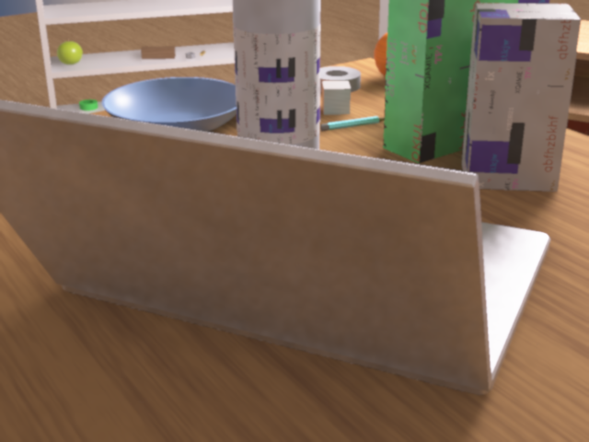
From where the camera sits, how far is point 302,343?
2.053 ft

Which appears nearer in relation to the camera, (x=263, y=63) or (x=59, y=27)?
(x=263, y=63)

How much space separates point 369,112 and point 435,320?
614mm

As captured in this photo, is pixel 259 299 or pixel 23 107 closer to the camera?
pixel 23 107

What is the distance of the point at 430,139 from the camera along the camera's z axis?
0.948 meters

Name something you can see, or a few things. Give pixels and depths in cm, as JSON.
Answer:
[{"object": "laptop", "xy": [271, 241], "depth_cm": 52.0}, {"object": "box", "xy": [519, 94], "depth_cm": 84.2}]

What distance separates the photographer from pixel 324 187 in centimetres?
45.3

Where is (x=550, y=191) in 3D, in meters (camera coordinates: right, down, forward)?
(0.259, -0.030, 0.882)

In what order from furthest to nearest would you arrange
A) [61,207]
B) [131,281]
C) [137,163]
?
[131,281]
[61,207]
[137,163]

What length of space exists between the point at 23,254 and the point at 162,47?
1.902 m

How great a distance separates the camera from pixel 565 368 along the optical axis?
24.05 inches

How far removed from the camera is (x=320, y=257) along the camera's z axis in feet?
1.685

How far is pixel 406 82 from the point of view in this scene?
0.932m

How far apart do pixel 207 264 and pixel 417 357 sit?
152 mm

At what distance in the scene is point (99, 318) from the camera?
0.675 metres

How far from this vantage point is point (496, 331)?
24.87 inches

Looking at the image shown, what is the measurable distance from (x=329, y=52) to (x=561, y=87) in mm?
3672

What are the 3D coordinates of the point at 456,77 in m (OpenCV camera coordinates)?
(0.174, -0.154, 0.938)
